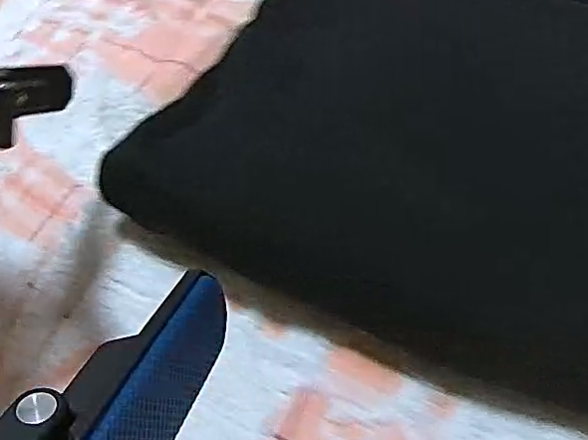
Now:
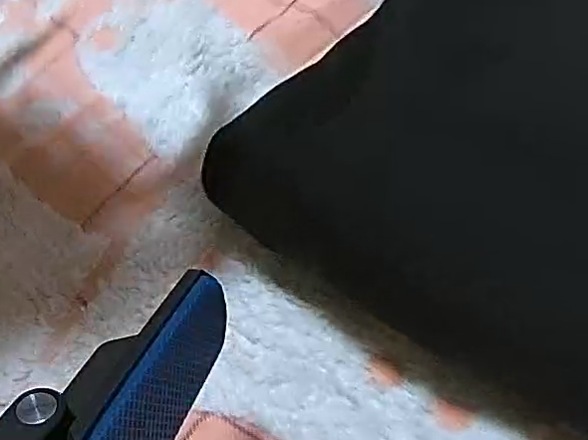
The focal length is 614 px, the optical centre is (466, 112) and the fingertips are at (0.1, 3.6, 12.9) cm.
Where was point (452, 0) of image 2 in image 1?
[277, 34]
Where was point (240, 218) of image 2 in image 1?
[135, 217]
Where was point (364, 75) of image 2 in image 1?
[208, 100]
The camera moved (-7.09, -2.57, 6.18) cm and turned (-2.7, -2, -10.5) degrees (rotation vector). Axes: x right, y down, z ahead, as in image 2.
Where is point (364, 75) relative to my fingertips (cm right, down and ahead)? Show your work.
Match in image 1: (208, 100)
Lens distortion: too large to triangulate
Estimated depth: about 20.6 cm
Right of the camera = (x - centre x) * depth / focal length = (364 - 466) * 20.6 / 614 = -3.4 cm
Down from the camera = (y - centre y) * depth / focal length = (75 - 112) * 20.6 / 614 = -1.2 cm
From the fingertips = (right, down, depth) - fingertips = (-3.4, -1.2, 20.6) - (0.1, 3.6, 12.9) = (-3.5, -4.8, 7.7) cm
Between the fingers? no
